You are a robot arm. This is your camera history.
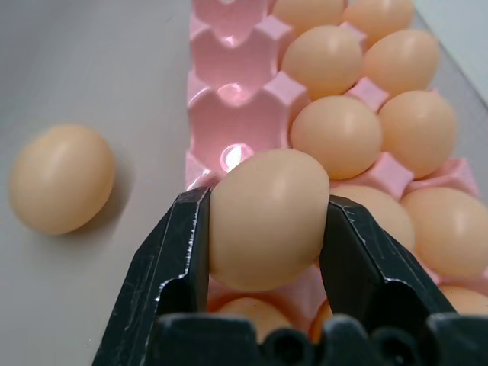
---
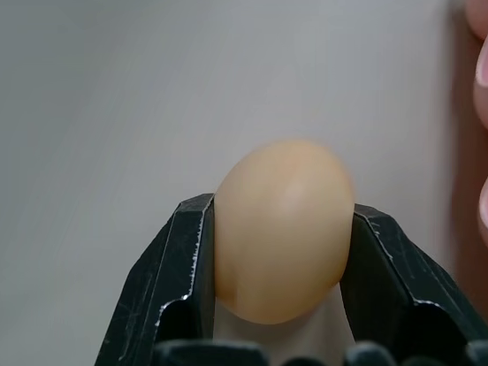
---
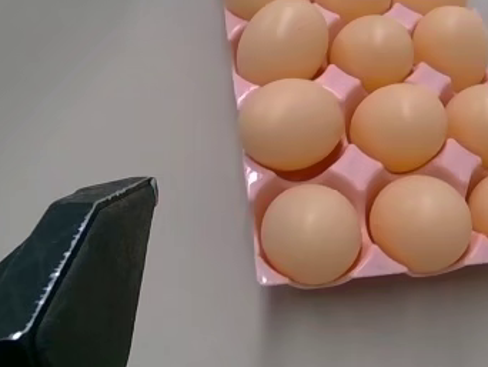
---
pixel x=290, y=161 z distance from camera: 23.1 cm
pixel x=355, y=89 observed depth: 26.0 cm
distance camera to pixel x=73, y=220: 7.4 cm
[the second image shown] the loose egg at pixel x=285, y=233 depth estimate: 7.5 cm
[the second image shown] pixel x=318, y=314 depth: 9.4 cm
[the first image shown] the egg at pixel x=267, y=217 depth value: 8.1 cm
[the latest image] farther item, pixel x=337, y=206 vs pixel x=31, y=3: Pixel x=31, y=3
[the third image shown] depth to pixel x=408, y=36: 26.9 cm
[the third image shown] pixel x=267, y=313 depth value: 23.0 cm
